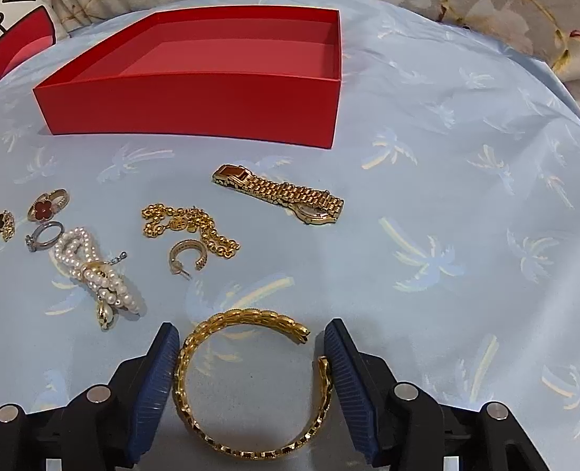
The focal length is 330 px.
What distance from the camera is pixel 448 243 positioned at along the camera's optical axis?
16.2 cm

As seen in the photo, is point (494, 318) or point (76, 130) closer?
point (494, 318)

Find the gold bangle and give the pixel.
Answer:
[246, 386]

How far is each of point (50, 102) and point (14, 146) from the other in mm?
68

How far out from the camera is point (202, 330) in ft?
0.395

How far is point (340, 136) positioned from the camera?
22.3 centimetres

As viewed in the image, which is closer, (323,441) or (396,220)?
(323,441)

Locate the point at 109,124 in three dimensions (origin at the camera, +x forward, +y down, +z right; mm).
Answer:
(211, -87, -134)

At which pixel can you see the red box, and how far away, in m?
(193, 106), 0.196 m

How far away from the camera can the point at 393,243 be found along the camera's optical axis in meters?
0.160

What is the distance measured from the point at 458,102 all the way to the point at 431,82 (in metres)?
0.043

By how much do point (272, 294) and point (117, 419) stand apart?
0.277 feet

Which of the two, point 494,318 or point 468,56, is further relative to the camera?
point 468,56

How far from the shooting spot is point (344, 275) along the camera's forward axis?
146 millimetres

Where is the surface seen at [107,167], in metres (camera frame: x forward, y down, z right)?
(0.191, -0.047, -0.120)

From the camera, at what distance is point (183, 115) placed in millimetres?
202

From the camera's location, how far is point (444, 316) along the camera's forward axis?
0.133 metres

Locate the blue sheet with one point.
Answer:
(489, 212)

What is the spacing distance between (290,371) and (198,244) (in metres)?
0.073

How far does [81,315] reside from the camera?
121 mm
